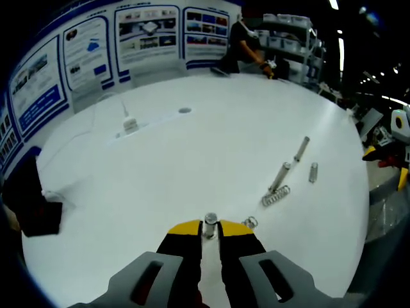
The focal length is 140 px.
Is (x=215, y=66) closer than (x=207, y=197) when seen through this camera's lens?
No

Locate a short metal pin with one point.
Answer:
[209, 224]

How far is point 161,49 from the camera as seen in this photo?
4.671ft

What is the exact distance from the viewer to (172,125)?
13.04 inches

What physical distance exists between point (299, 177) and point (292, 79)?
234.3cm

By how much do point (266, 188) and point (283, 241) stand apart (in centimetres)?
9.0

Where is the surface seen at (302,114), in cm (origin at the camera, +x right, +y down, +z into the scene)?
(40.0, -18.0, 45.2)

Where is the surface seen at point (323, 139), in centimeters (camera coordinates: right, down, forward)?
(37.9, -5.8, 32.2)

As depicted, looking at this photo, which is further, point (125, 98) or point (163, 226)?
point (125, 98)

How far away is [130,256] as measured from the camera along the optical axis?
11.7 cm

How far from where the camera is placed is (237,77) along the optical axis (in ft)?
3.107

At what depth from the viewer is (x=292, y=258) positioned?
114mm

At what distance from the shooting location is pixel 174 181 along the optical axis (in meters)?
0.210

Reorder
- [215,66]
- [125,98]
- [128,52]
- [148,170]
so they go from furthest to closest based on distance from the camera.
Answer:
[215,66] > [128,52] > [125,98] > [148,170]

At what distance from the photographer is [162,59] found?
153.6cm

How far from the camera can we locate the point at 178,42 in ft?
4.856

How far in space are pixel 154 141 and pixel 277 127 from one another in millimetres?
325

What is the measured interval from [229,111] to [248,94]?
0.857ft
